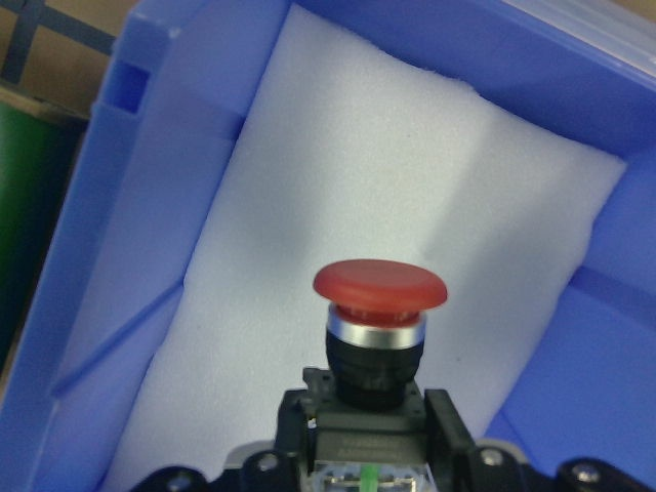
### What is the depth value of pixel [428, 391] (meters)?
0.155

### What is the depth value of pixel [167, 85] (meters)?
0.117

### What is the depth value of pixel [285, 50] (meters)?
0.211

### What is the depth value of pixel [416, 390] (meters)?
0.154

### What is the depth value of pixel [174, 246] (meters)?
0.187

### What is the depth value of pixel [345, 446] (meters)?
0.139

